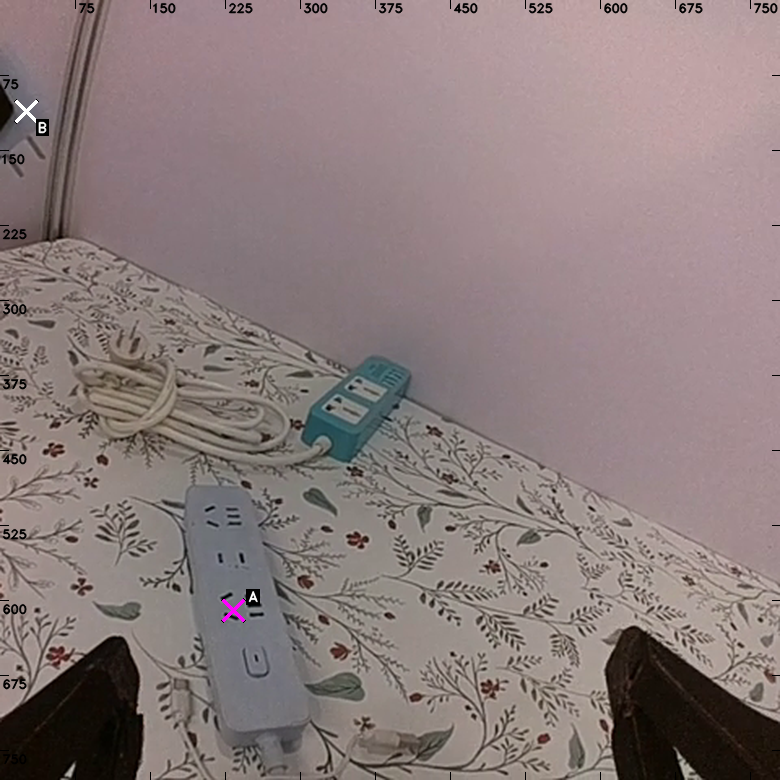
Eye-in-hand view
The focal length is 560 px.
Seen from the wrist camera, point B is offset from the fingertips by 143 millimeters to the left.
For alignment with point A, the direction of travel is left.
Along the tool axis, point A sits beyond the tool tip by 137 millimeters.
